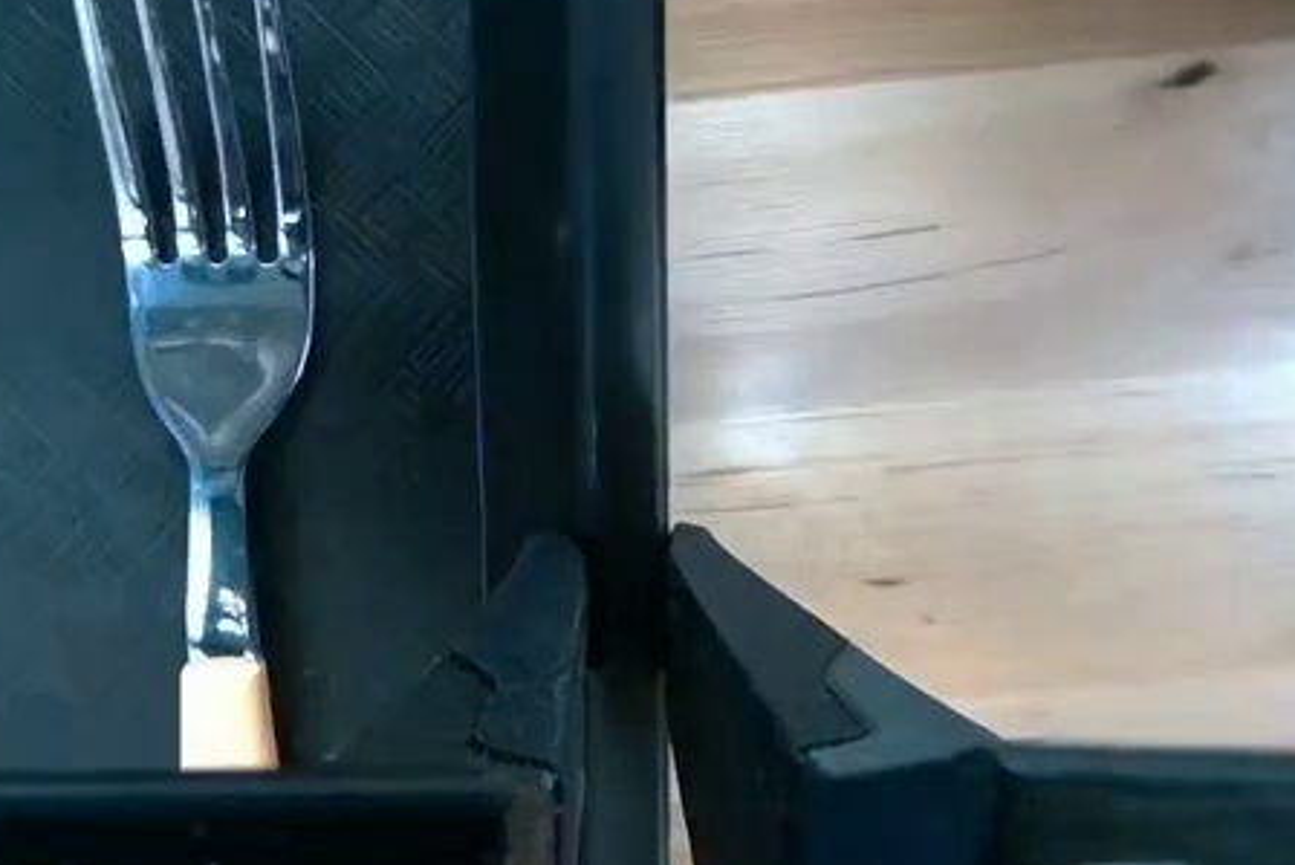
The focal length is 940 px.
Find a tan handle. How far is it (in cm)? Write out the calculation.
Pixel: (226, 716)
Edge pixels: (180, 714), (270, 714)
Apparent size = 270 − 180 = 90 px
Real size ≈ 1.2 cm
Distance from the camera = focal length × real size / apparent size = 940 × 1.2 / 90 = 12.5 cm
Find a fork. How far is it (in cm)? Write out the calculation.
Pixel: (218, 290)
Edge pixels: (131, 332), (311, 305)
Apparent size = √((311 − 131)² + (332 − 305)²) = 182 px
Real size ≈ 2.5 cm
Distance from the camera = focal length × real size / apparent size = 940 × 2.5 / 182 = 12.9 cm
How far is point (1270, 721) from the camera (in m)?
0.139
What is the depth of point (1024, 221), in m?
0.130
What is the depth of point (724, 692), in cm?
7.2
